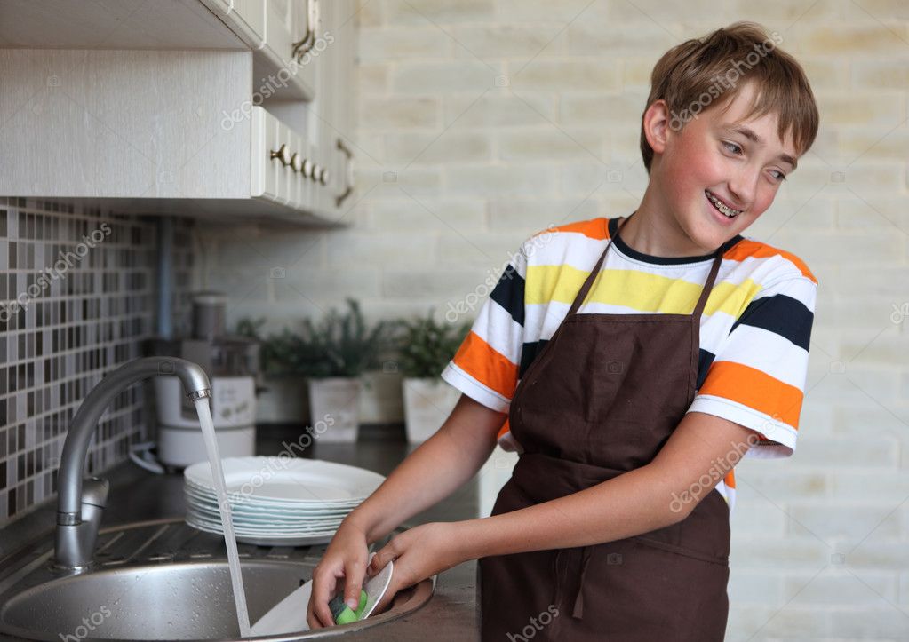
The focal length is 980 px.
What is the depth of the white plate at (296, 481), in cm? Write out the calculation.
Edges: (183, 473), (380, 484)
Physical size ≈ 31.6 cm
Apparent size = √((380 − 183)² + (484 − 473)²) = 197 px
Distance from the camera = focal length × physical size / apparent size = 980 × 31.6 / 197 = 157.2 cm
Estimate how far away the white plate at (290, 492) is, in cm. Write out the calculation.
Edges: (184, 489), (364, 498)
Physical size ≈ 24.7 cm
Apparent size = √((364 − 184)² + (498 − 489)²) = 180 px
Distance from the camera = focal length × physical size / apparent size = 980 × 24.7 / 180 = 134.5 cm
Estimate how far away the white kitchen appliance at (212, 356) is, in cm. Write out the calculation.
Edges: (201, 291), (201, 461)
Physical size ≈ 32.7 cm
Apparent size = 461 − 291 = 170 px
Distance from the camera = focal length × physical size / apparent size = 980 × 32.7 / 170 = 188.5 cm
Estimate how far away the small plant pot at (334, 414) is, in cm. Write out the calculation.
Edges: (334, 377), (334, 443)
Physical size ≈ 15.2 cm
Apparent size = 443 − 377 = 66 px
Distance from the camera = focal length × physical size / apparent size = 980 × 15.2 / 66 = 225.7 cm
